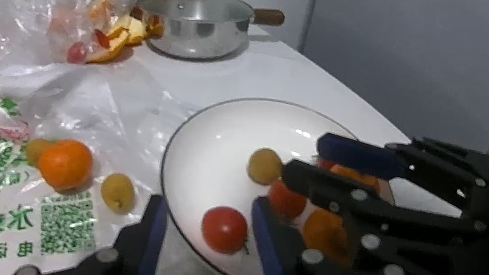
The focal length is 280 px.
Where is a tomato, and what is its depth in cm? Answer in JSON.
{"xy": [224, 229], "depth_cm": 14.7}
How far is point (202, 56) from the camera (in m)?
0.355
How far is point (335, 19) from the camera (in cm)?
50.2
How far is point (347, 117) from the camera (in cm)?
30.2
